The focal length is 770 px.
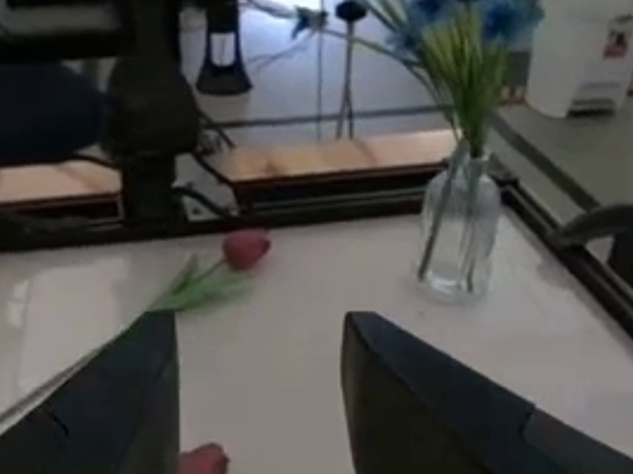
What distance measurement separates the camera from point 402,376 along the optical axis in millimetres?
88

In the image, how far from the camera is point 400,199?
809 mm

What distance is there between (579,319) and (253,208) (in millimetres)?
311

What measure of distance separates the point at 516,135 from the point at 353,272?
7.950ft

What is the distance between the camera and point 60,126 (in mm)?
1407

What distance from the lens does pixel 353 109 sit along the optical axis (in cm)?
307.1

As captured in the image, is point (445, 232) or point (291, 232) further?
point (291, 232)

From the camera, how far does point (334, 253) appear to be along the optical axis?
737 millimetres

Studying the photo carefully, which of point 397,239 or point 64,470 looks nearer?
point 64,470

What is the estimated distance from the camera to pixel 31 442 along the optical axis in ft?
0.211

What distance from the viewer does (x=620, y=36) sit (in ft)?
9.747

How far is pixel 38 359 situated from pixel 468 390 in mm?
560

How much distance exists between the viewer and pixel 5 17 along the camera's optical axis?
1111 mm

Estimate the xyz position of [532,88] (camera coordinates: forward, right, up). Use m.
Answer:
(3.196, 0.837, 0.592)

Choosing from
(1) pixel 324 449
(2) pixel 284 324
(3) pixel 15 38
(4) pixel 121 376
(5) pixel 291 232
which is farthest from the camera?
(3) pixel 15 38

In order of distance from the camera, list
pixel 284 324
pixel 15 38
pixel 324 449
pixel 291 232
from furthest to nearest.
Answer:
1. pixel 15 38
2. pixel 291 232
3. pixel 284 324
4. pixel 324 449

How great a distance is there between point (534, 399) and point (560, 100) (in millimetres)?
2711

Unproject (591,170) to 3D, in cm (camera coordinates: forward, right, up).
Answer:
(278.1, 91.6, 22.8)

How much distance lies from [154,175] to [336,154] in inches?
9.91

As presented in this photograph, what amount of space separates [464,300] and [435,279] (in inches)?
1.16

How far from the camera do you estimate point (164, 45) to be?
2.129 feet

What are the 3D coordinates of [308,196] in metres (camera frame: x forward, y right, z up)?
(0.809, -0.011, 0.042)

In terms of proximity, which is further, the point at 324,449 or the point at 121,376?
the point at 324,449
